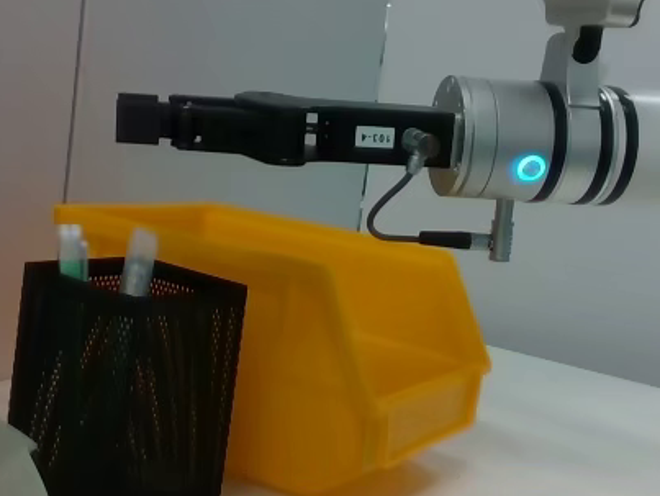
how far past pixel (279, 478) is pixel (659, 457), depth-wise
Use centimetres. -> 15.0
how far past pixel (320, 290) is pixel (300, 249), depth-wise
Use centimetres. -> 15.5
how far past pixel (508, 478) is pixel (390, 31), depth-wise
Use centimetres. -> 40.6
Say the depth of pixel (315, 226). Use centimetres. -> 62.4
